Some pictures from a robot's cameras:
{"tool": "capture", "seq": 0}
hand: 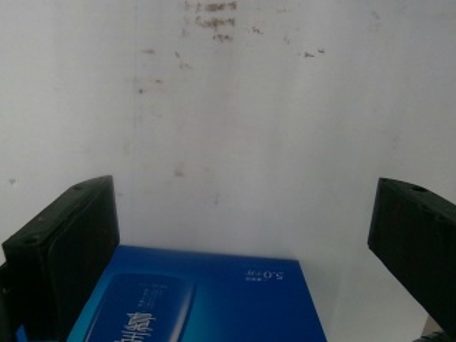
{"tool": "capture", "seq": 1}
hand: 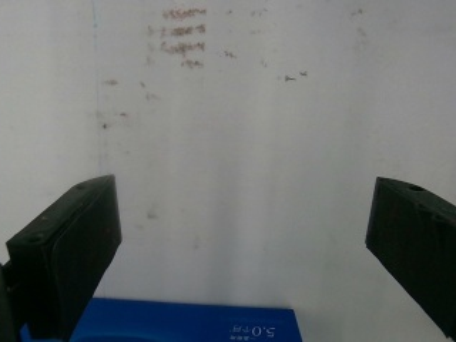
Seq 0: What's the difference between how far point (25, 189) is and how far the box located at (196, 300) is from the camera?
4.5 cm

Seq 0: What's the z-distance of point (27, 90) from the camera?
25.2 cm

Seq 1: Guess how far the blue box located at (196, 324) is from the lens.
23.3 cm

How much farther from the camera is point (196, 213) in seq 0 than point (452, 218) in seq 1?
21.5 cm

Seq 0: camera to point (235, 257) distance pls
29.0 cm

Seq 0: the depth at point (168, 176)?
27.2 cm

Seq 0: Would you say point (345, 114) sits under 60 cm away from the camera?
yes

